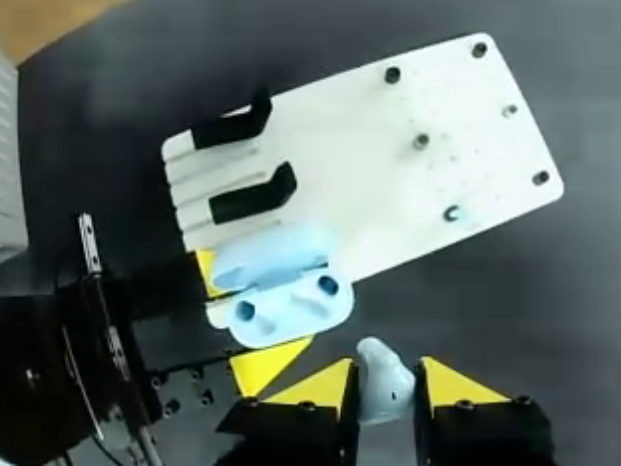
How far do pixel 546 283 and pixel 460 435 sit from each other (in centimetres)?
26.8

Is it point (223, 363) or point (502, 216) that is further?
point (502, 216)

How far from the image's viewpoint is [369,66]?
32.5 cm

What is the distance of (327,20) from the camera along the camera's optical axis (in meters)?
0.341

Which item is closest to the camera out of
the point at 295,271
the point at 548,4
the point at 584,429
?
the point at 295,271

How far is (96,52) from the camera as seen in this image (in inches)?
14.61

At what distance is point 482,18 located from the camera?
32.5cm

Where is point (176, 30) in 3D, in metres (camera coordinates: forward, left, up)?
(0.361, 0.138, 0.189)

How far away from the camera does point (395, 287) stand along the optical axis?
1.004ft

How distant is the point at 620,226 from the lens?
28.8cm

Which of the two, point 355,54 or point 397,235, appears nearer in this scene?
point 397,235

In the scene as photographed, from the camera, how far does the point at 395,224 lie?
30.7 centimetres

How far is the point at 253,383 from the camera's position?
16.7 centimetres

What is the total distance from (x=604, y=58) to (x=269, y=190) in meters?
0.334

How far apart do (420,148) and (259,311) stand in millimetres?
204

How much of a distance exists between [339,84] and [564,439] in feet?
1.153

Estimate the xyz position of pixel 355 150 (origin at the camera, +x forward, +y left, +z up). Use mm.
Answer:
(317, -33, 63)

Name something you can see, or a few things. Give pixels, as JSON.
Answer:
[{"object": "small pale blue earbud", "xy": [381, 365]}]
